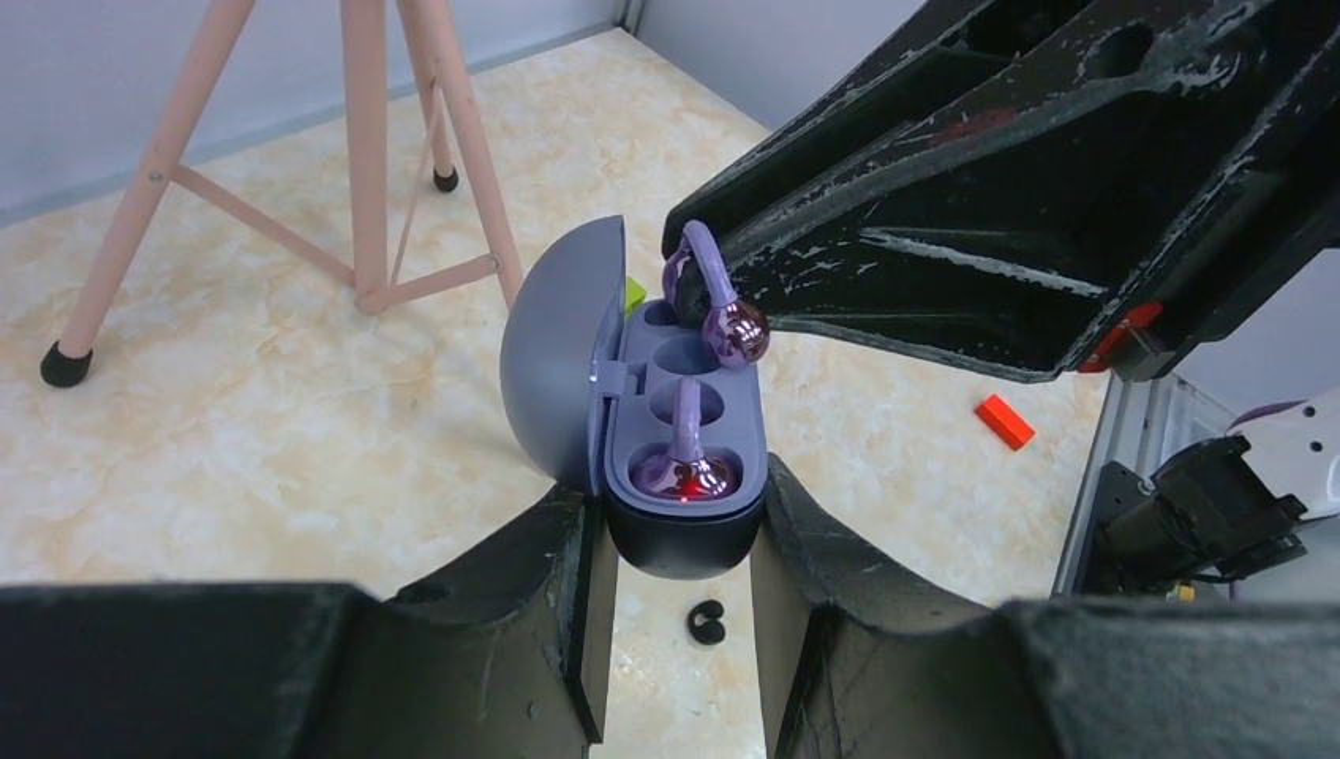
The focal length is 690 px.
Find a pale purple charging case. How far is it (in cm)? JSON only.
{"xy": [593, 367], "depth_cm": 10.3}
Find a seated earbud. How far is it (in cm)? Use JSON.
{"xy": [686, 475], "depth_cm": 10.6}
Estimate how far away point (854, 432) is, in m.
0.560
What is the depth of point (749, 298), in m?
0.132
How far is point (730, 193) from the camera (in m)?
0.134
